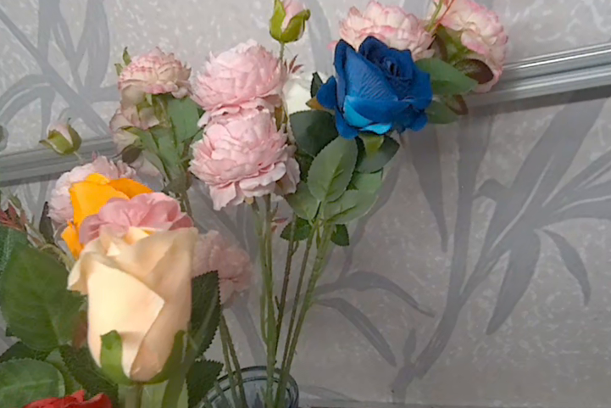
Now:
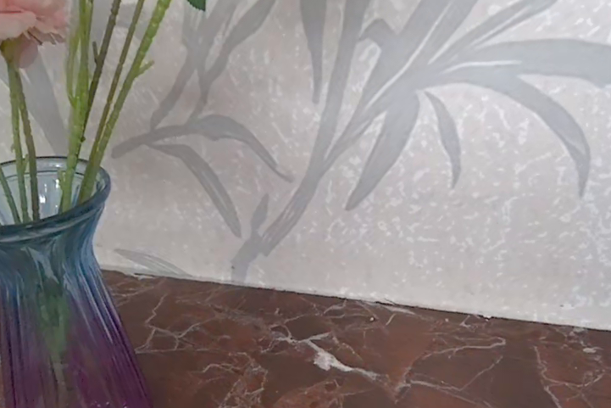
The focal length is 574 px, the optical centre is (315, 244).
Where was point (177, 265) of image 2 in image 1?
[345, 393]
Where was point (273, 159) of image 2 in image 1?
[414, 300]
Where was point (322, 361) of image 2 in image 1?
out of view
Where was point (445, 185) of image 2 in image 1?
[577, 304]
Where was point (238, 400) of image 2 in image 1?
out of view
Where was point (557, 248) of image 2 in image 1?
out of view
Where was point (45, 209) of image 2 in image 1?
out of view
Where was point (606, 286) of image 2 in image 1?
out of view
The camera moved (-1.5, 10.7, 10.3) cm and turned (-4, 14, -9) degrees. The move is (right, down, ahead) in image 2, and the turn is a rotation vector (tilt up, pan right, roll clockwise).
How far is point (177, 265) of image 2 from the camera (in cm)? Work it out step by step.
Match in image 1: (345, 393)
Lens distortion: small, but non-square pixels can throw off triangulation
Depth by eye ≈ 71.7 cm
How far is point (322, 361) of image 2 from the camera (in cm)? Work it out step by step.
Match in image 1: out of view, so can't triangulate
Depth by eye ≈ 56.2 cm
